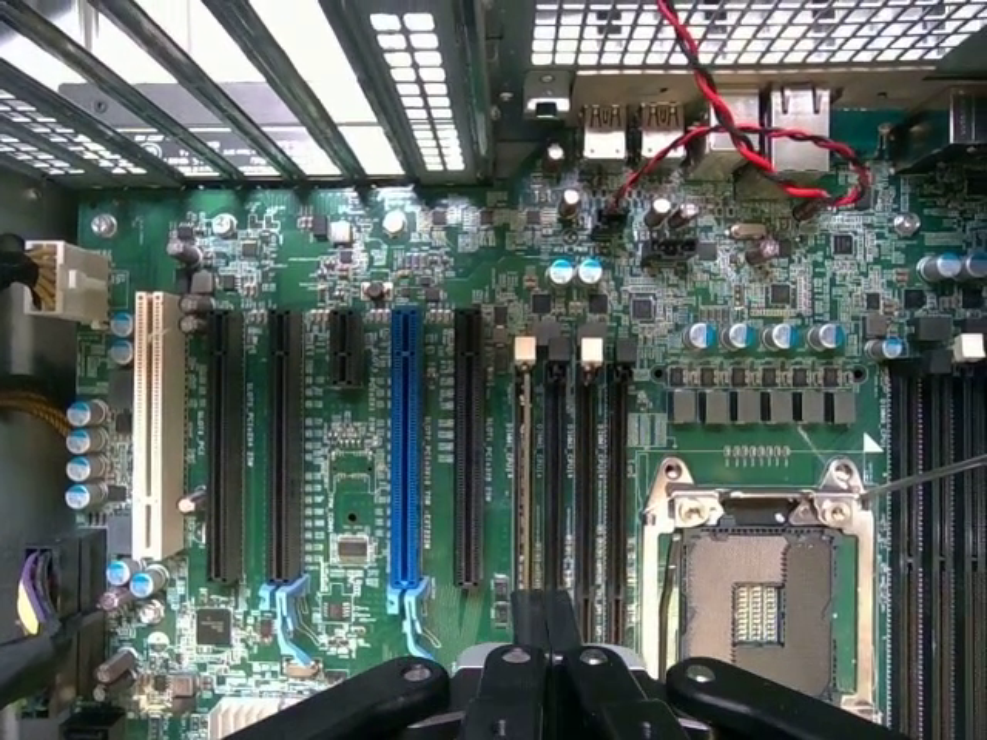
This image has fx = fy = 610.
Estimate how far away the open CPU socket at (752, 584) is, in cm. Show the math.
Physical span ≈ 7.7 cm
Edge pixels: (642, 584), (873, 586)
Apparent span = √((873 - 642)² + (586 - 584)²) = 231 px
Distance from the camera = focal length · physical span / apparent span = 610 · 7.7 / 231 = 20.3 cm
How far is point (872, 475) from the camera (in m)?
0.200
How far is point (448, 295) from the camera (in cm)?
20.5
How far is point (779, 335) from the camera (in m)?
0.194
